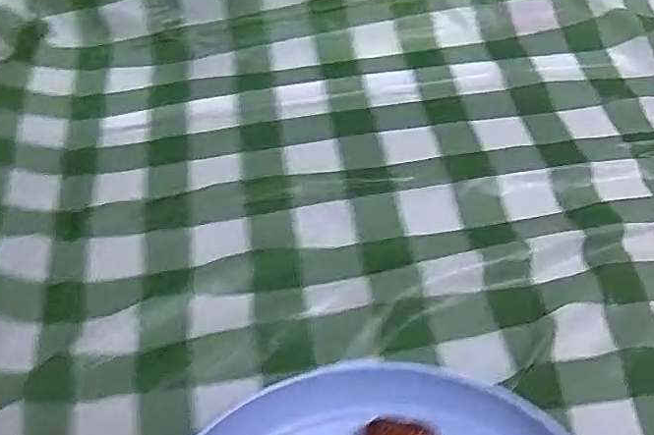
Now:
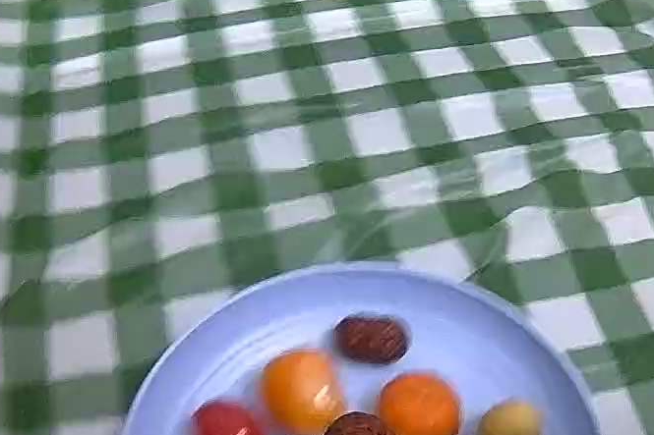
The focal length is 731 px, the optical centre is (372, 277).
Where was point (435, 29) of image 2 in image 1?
[497, 96]
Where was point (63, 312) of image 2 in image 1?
[89, 390]
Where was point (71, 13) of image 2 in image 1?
[122, 63]
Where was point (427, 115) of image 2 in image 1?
[481, 192]
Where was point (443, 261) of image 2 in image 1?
[483, 357]
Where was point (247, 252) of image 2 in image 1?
[281, 338]
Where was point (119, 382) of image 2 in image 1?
out of view
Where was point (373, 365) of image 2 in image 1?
out of view
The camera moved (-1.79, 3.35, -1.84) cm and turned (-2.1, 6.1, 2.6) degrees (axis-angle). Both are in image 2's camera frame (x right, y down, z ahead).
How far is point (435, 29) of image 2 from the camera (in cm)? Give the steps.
Match in image 1: (497, 96)
Lens distortion: too large to triangulate
Estimated depth ≈ 50.9 cm
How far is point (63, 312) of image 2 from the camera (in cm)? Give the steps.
Match in image 1: (89, 390)
Lens distortion: too large to triangulate
Estimated depth ≈ 34.7 cm
